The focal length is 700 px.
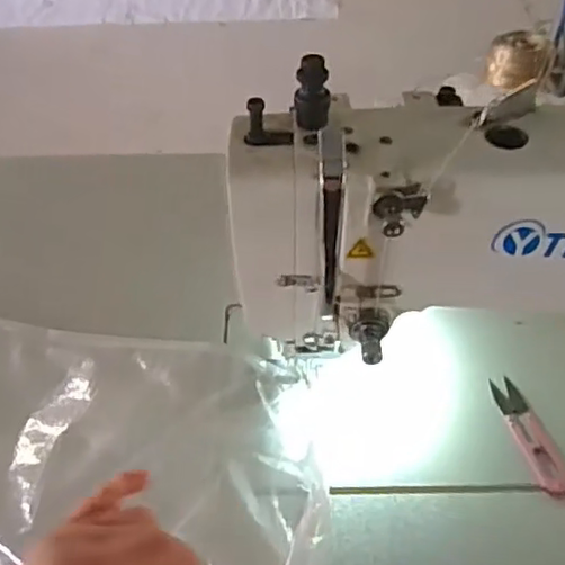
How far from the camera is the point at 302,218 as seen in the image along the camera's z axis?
37.9 centimetres

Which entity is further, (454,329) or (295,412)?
(454,329)

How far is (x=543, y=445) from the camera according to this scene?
0.494 meters

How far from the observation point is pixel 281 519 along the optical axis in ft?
1.474

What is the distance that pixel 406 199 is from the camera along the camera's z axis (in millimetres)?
358

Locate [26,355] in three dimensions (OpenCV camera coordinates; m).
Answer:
(-0.197, 0.056, 0.537)

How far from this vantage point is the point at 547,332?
57.0 cm

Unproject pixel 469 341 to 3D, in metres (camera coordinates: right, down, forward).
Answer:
(0.152, 0.048, 0.570)

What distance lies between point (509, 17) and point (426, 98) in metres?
2.441

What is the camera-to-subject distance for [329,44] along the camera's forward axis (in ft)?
6.956

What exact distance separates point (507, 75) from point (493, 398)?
1.544m

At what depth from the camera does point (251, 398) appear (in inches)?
20.37

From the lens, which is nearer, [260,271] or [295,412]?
[260,271]

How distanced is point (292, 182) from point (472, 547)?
26.4 centimetres

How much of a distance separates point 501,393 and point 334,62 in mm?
1782

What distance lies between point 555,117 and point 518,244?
0.078m

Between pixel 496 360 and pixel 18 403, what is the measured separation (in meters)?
0.361

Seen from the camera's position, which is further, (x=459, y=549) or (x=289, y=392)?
(x=289, y=392)

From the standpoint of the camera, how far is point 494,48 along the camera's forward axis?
74.00 inches

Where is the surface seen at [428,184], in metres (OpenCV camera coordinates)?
(0.074, -0.050, 0.360)

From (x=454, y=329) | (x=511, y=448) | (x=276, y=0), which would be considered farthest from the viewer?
(x=276, y=0)

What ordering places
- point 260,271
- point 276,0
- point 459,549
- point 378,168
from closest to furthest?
point 378,168 < point 260,271 < point 459,549 < point 276,0

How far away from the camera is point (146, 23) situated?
2.356 metres
